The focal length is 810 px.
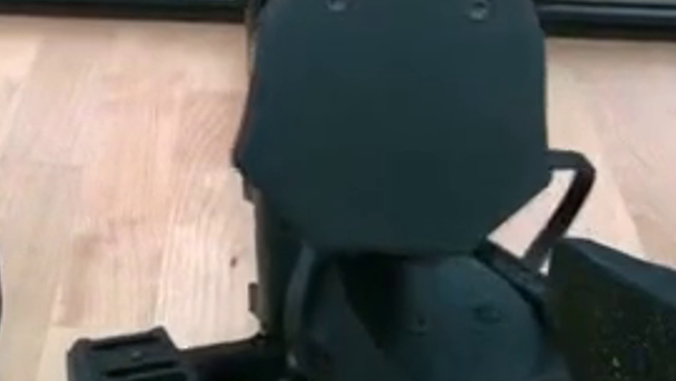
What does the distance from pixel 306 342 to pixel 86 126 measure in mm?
251

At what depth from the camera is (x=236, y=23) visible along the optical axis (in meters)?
0.513

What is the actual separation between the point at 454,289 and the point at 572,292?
11.5 centimetres

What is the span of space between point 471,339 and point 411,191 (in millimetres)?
61

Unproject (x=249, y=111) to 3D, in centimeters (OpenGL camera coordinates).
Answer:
(-1.8, 1.6, -16.4)

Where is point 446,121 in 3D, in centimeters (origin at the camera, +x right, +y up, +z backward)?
(2.1, 1.4, -16.6)

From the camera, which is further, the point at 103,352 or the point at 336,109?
the point at 103,352

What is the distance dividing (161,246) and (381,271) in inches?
7.48

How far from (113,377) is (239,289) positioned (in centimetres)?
15.0

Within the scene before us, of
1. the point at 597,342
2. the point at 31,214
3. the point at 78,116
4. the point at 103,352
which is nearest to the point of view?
the point at 597,342

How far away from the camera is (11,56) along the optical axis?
469 mm

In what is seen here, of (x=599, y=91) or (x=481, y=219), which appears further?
(x=599, y=91)

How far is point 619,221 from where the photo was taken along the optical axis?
44.1cm

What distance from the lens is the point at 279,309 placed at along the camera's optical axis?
249 mm

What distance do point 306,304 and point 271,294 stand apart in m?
0.021

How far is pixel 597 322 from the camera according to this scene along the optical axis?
104 mm

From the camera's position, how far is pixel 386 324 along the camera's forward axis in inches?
8.46

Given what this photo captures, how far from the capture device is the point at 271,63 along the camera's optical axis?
6.39 inches

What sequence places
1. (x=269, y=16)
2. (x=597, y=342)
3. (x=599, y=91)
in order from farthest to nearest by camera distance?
(x=599, y=91) > (x=269, y=16) > (x=597, y=342)

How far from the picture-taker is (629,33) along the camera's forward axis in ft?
1.786

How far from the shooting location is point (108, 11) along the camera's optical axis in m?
0.502

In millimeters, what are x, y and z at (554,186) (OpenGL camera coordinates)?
(110, 3, -451)

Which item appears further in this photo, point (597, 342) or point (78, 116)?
point (78, 116)
